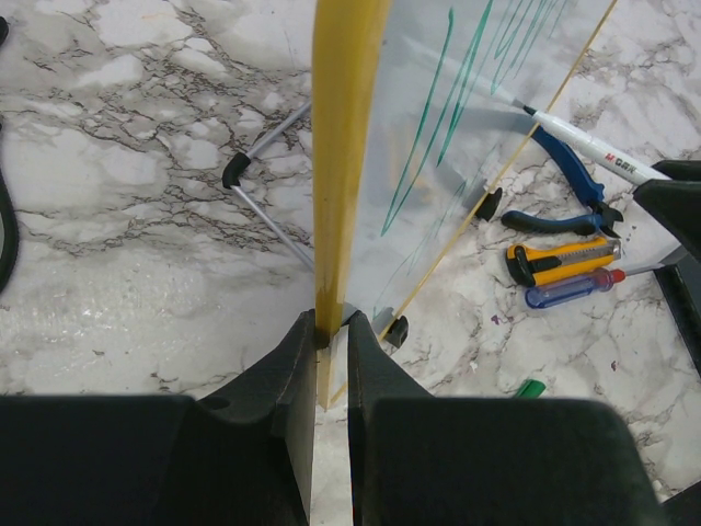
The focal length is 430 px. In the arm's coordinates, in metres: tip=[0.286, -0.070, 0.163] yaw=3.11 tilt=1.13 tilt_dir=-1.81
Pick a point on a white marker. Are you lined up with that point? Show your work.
White marker: pixel (629, 169)
Where the gripper would land if lowered straight down: (254, 340)
Offset right in the image ≈ 0.142 m
Offset up in the image ≈ 0.076 m
Image right, in the arm's axes = (cos(yaw), sin(yaw)) = (cos(3.11), sin(3.11)) = (-1.000, 0.032)
Image up, in the arm's axes = (-sin(yaw), cos(yaw)) = (-0.032, -1.000)
Move = offset right × image right + offset up × image up = 0.142 × (-1.000, 0.032) + 0.076 × (-0.032, -1.000) = (-0.144, -0.071) m
Target = tip + move = (0.286, -0.070) + (-0.144, -0.071) = (0.142, -0.141) m
Length of the move = √((-0.144)² + (-0.071)²) = 0.161 m
Lined up (within 0.02 m)? 0.161 ≥ 0.02, so no
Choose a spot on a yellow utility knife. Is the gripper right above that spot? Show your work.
Yellow utility knife: pixel (531, 267)
Where the gripper would land if lowered straight down: (254, 340)
Offset right in the image ≈ 0.231 m
Offset up in the image ≈ 0.064 m
Image right, in the arm's axes = (cos(yaw), sin(yaw)) = (cos(3.11), sin(3.11)) = (-1.000, 0.032)
Image up, in the arm's axes = (-sin(yaw), cos(yaw)) = (-0.032, -1.000)
Move = offset right × image right + offset up × image up = 0.231 × (-1.000, 0.032) + 0.064 × (-0.032, -1.000) = (-0.233, -0.057) m
Target = tip + move = (0.286, -0.070) + (-0.233, -0.057) = (0.053, -0.127) m
Length of the move = √((-0.233)² + (-0.057)²) = 0.240 m
Lined up (within 0.02 m)? 0.240 ≥ 0.02, so no
